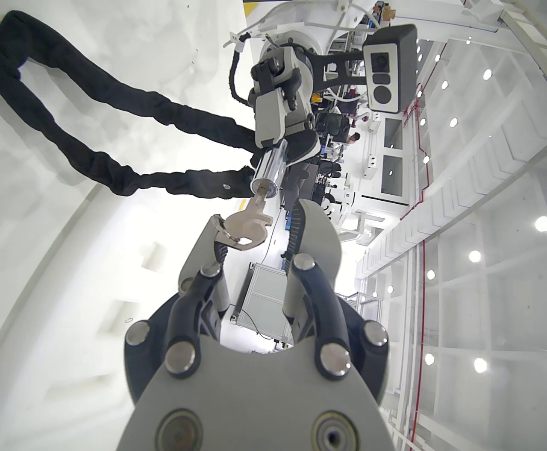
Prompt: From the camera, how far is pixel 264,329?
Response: 285.8 cm

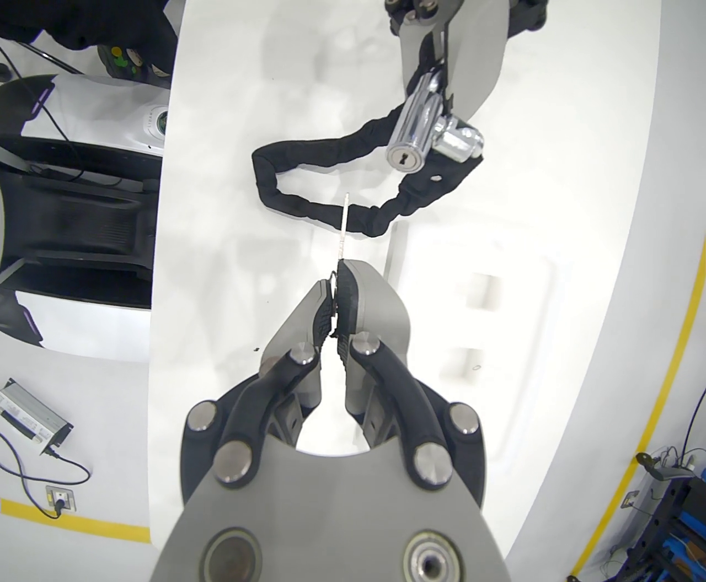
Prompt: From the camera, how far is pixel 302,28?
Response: 26.9 cm

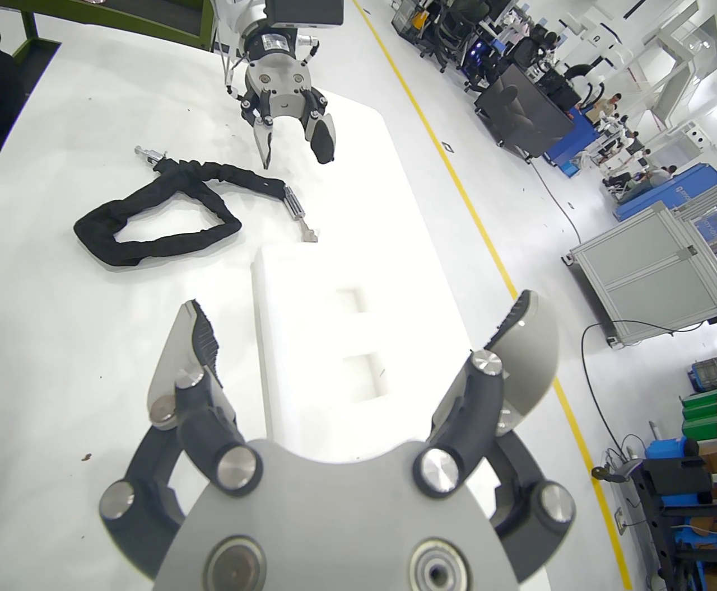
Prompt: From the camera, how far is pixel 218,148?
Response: 38.0 cm

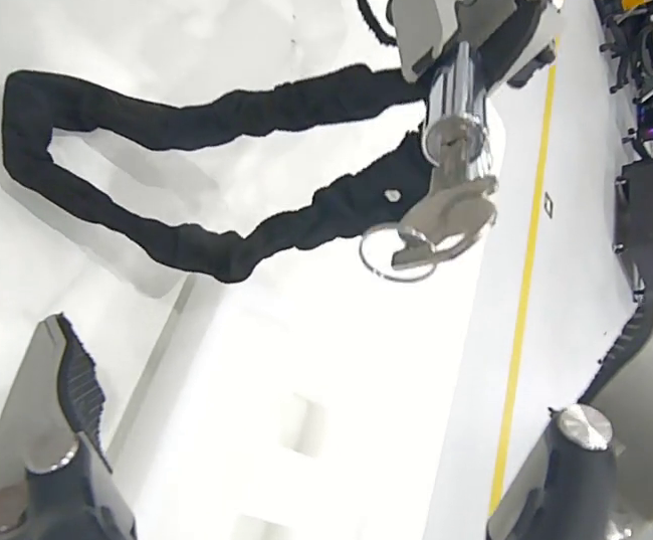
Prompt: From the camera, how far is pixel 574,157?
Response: 315.4 cm

